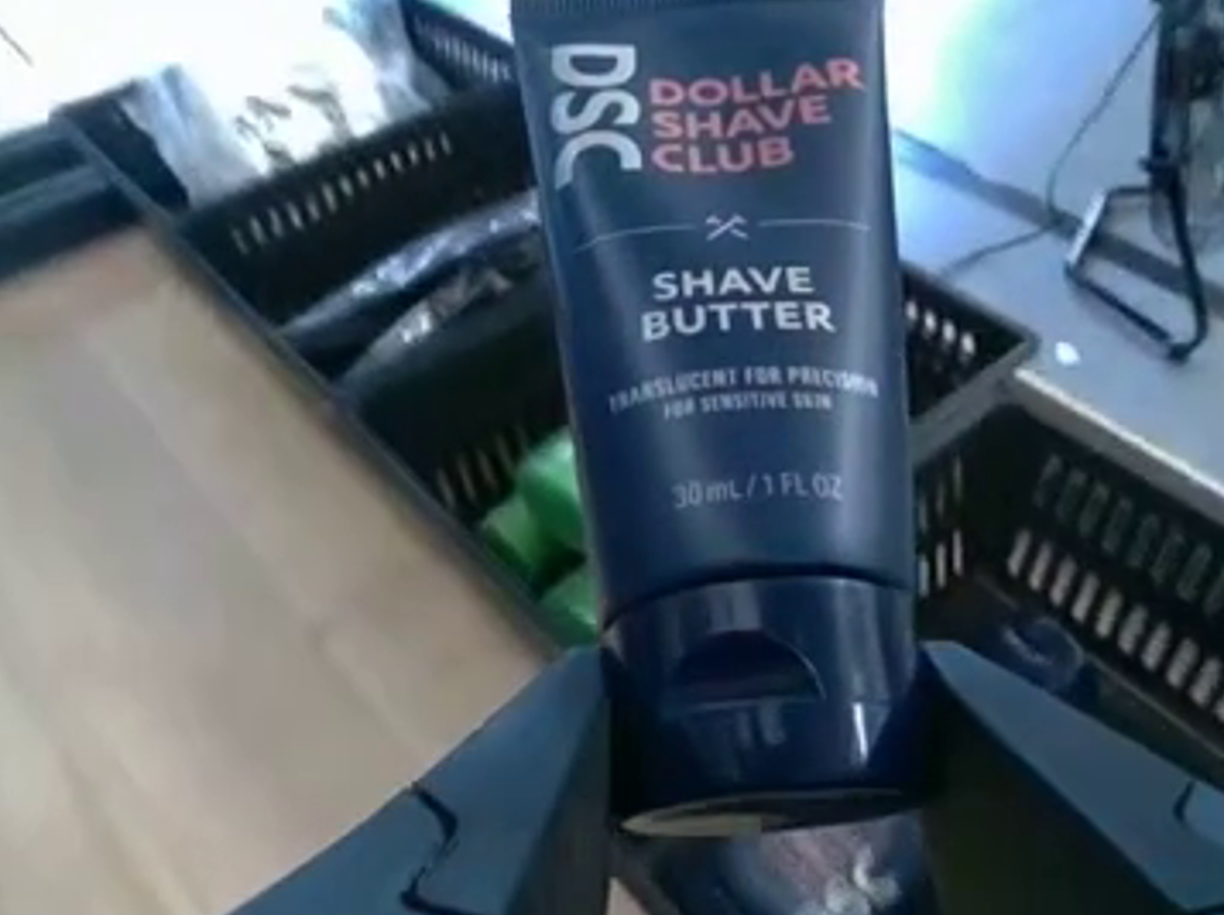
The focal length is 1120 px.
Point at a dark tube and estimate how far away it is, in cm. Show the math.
Location: (701, 70)
Edges: (575, 416), (902, 379)
Span in the image = sqrt((902 - 575)^2 + (416 - 379)^2) = 329 px
Real span ≈ 3.1 cm
Distance from the camera = focal length * real span / span in the image = 1120 * 3.1 / 329 = 10.6 cm
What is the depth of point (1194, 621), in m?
0.26
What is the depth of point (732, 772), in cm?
9.2
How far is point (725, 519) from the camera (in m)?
0.10
